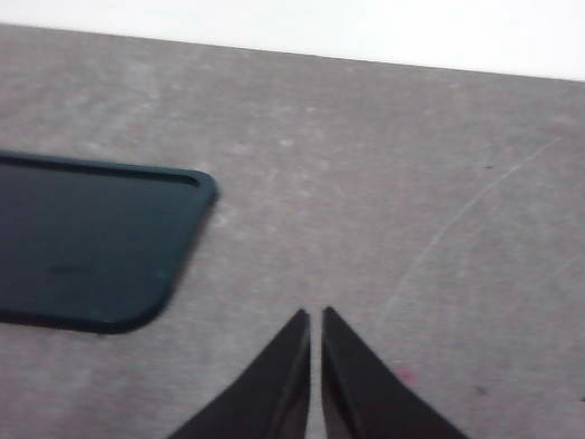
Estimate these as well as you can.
> What's the distance between the spot at [61, 236] and the spot at [357, 291] (centimetres)?
roughly 19.0 cm
> From this vantage point, how far off is the spot at [357, 291] (centimetres)?
Roughly 30.4 cm.
> Compute the depth of the spot at [546, 280] in camera coordinates. Give it in centimetres.
32.0 cm.
> Say how far the spot at [575, 86] is from the spot at [244, 235]. Give it in centimetres.
Somewhere around 53.1 cm.
> Distance from camera: which is greater, the spot at [435, 66] or the spot at [244, 235]?
The spot at [435, 66] is the farther one.
> Distance from camera: which is greater, the spot at [61, 236] or the spot at [193, 315]?
The spot at [61, 236], I'd say.
> I want to know how far the spot at [546, 280] is from the spot at [193, 315]. Give it in centimetres.
My estimate is 22.2 cm.
> Report the depth value at the spot at [575, 86]. Give it in centimetres.
It's roughly 63.9 cm from the lens.
